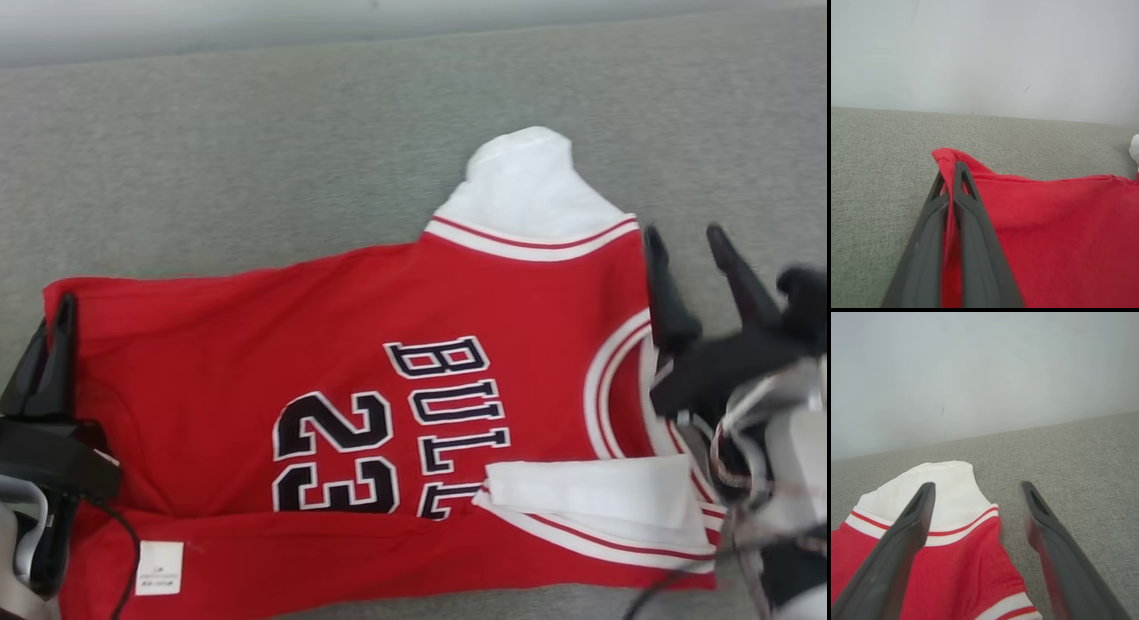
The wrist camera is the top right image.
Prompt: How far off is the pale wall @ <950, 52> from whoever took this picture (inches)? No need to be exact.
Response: 15 inches

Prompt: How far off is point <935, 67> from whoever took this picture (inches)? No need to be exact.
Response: 15 inches

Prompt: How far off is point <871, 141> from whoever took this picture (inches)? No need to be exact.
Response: 8 inches

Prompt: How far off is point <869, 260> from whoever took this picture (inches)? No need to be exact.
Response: 4 inches

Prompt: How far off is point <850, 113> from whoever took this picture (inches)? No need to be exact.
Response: 9 inches

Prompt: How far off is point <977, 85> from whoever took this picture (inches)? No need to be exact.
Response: 18 inches

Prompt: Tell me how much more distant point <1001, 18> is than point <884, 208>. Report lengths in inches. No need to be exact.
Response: 10 inches

